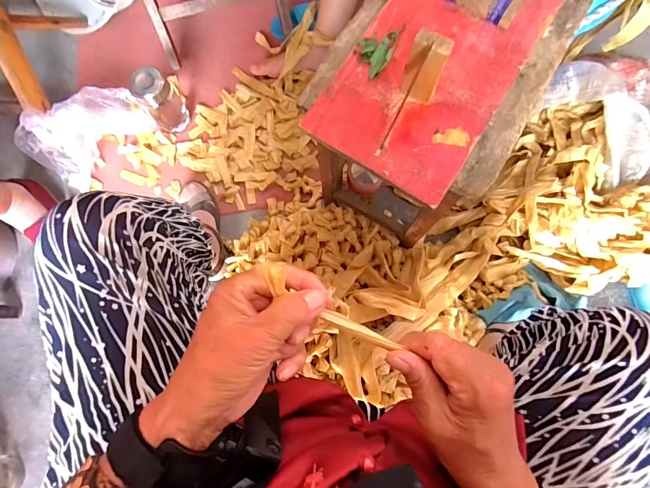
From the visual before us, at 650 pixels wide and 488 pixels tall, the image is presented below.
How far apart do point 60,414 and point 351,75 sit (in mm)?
428

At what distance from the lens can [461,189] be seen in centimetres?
38.3

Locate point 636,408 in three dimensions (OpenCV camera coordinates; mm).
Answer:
(247, 130, 288)

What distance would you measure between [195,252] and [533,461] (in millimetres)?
450

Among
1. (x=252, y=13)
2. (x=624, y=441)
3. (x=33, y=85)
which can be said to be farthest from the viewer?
(x=252, y=13)

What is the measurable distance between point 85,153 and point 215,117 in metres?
0.289

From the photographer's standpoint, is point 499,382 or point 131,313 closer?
point 499,382

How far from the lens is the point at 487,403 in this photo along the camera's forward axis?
227 millimetres

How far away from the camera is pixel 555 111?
2.499 ft

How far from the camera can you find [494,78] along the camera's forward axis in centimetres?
39.1

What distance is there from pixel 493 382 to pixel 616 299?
0.754 m

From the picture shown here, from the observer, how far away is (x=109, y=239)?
13.23 inches

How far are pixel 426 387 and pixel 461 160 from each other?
233 mm

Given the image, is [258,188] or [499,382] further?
[258,188]

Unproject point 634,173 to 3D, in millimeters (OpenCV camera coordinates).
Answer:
(582, -133, 686)

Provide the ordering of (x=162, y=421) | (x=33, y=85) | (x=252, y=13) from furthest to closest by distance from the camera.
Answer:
(x=252, y=13) > (x=33, y=85) > (x=162, y=421)

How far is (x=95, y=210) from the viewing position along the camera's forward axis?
0.342 metres

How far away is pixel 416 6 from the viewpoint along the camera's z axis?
414mm

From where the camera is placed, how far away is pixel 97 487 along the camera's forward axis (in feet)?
0.678

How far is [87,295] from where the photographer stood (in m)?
0.324

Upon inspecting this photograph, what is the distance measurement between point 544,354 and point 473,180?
7.24 inches

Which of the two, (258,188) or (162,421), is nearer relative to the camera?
(162,421)

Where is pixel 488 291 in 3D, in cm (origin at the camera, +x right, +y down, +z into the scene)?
(33.4, 9.7, 74.6)
